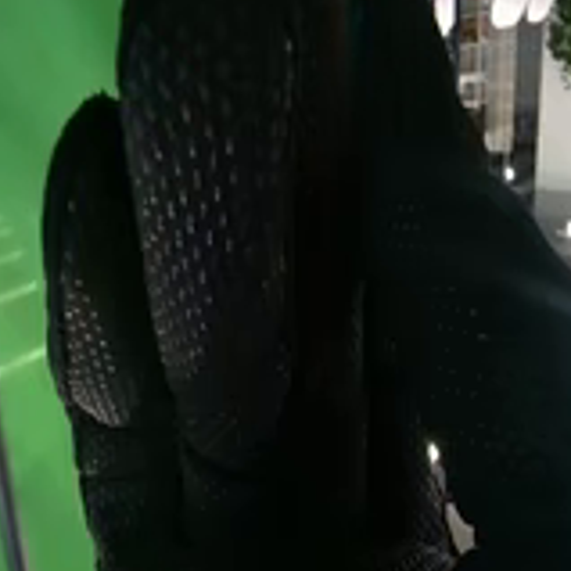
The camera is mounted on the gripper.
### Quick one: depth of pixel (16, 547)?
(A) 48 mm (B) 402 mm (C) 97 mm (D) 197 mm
B

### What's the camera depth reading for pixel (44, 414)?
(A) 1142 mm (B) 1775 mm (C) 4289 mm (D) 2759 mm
A

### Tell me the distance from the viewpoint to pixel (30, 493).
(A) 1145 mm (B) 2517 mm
A

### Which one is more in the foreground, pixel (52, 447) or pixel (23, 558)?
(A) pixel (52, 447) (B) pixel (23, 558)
B

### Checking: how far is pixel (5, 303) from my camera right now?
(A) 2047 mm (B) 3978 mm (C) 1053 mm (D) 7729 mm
C

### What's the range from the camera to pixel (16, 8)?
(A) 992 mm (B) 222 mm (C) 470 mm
A

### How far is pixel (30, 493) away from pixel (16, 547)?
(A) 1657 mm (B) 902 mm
B

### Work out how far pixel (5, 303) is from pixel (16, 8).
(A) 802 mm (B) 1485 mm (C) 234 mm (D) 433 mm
D

